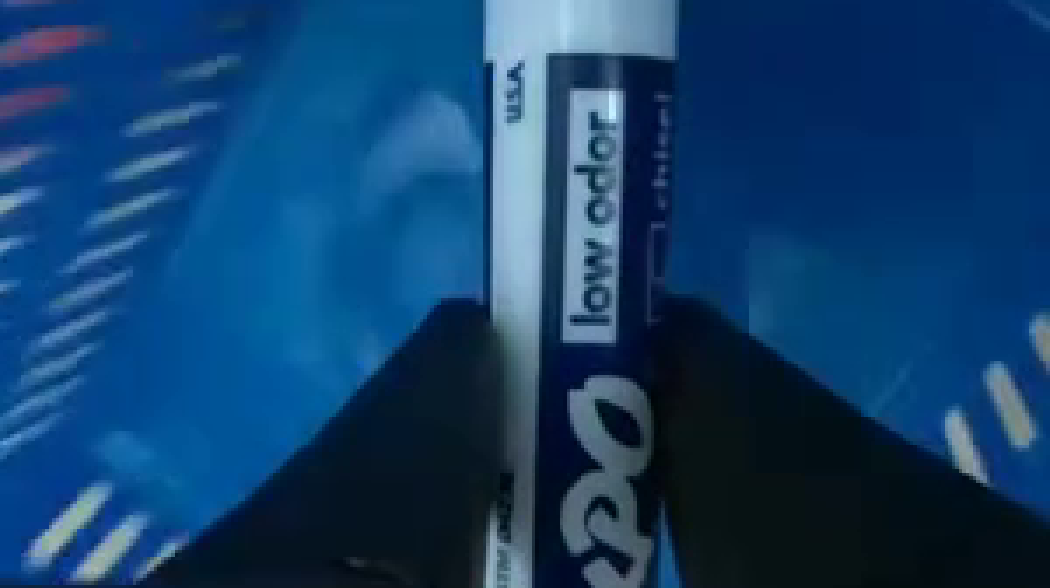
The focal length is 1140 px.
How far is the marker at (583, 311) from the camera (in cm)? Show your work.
Physical size: about 1.3 cm
Opposite edges: (493, 310), (654, 312)
Apparent size = sqrt((654 - 493)^2 + (312 - 310)^2) = 161 px
Depth = focal length * physical size / apparent size = 1140 * 1.3 / 161 = 9.2 cm
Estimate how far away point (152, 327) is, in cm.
15.8
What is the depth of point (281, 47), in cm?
13.9
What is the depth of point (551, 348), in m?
0.09
